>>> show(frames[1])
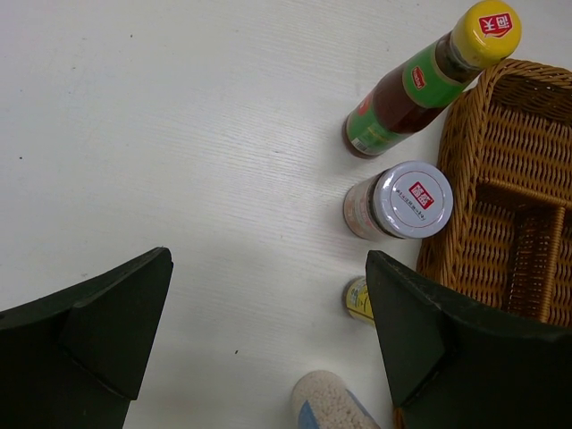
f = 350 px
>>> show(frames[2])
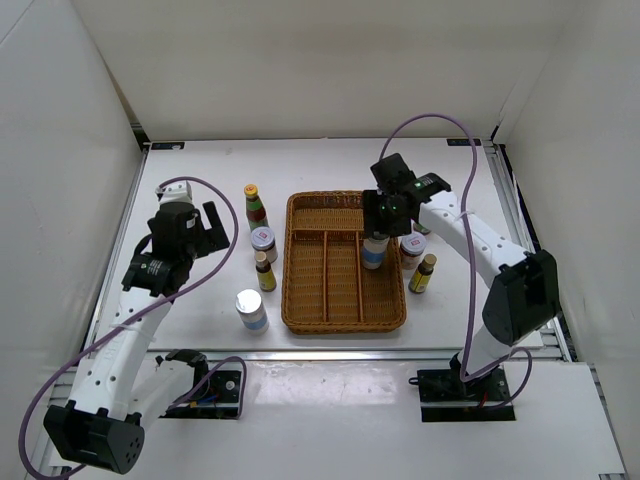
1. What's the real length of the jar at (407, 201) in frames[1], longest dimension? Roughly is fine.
From one end to the other, the jar at (407, 201) in frames[1] is roughly 10cm.
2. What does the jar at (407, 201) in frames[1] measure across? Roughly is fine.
The width of the jar at (407, 201) in frames[1] is 6cm.
